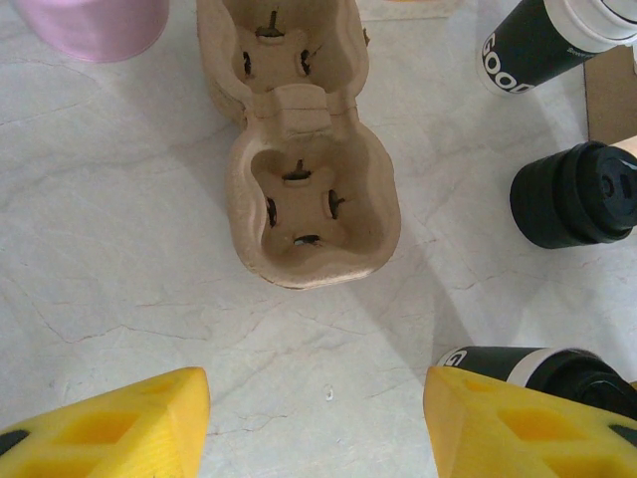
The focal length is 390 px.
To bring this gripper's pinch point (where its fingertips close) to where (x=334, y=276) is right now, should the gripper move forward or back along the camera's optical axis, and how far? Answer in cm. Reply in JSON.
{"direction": "forward", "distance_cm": 14.4}

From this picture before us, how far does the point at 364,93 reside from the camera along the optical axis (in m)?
0.351

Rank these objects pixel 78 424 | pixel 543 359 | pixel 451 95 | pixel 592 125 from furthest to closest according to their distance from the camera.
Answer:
pixel 592 125 → pixel 451 95 → pixel 543 359 → pixel 78 424

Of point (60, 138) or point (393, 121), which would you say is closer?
point (60, 138)

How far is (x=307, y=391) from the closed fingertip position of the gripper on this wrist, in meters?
0.224

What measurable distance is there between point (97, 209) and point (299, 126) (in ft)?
0.521

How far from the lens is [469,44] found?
39.1 centimetres

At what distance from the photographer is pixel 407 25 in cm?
37.4

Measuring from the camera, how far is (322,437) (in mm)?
300

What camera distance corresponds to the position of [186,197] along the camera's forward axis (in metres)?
0.297

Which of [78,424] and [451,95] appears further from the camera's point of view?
[451,95]

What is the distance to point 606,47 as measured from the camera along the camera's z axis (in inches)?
11.73

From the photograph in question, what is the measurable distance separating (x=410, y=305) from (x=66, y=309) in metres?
0.262

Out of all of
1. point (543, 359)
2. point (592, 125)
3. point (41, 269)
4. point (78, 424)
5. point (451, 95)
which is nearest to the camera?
point (78, 424)

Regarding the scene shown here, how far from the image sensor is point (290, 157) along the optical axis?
0.261 m

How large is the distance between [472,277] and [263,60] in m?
0.256

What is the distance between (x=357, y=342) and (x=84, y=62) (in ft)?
0.990

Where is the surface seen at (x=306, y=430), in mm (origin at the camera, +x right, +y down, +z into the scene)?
(-5, 145, 297)

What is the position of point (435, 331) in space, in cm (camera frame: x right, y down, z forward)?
(10.6, 7.9, 33.8)

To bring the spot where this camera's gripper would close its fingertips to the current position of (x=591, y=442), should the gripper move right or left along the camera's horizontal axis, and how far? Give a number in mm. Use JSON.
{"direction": "right", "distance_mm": 42}

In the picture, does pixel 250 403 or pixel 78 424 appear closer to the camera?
pixel 78 424

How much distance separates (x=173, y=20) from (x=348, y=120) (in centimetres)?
17.7

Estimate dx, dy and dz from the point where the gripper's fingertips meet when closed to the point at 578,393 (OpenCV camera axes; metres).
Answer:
(0.146, 0.050, 0.121)

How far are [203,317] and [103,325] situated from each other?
6.8 centimetres

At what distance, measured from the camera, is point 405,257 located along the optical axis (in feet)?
1.115

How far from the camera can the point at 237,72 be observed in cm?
25.3

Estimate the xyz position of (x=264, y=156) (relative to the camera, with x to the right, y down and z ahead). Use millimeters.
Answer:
(-31, -54, 252)
